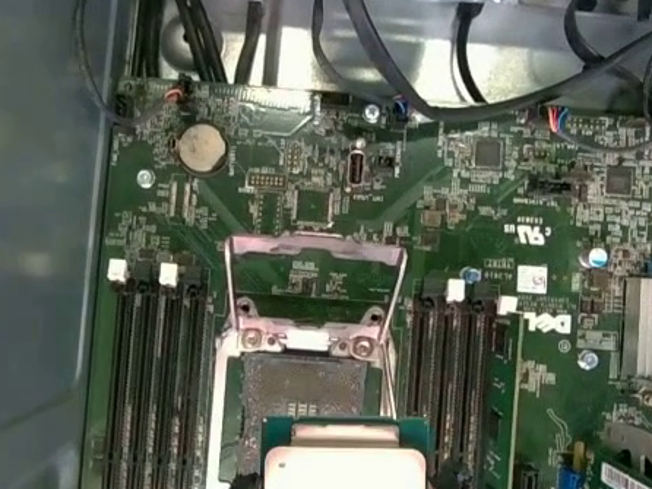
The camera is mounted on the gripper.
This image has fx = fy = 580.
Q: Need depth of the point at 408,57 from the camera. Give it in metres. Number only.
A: 0.271
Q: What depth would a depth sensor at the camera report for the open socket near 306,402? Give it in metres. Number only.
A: 0.242
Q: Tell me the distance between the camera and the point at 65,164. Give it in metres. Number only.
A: 0.209
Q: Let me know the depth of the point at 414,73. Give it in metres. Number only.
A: 0.270
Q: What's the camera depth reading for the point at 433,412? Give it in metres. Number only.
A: 0.244
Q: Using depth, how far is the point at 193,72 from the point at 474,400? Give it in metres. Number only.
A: 0.193
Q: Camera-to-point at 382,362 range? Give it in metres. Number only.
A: 0.245
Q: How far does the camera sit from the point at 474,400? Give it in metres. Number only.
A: 0.244
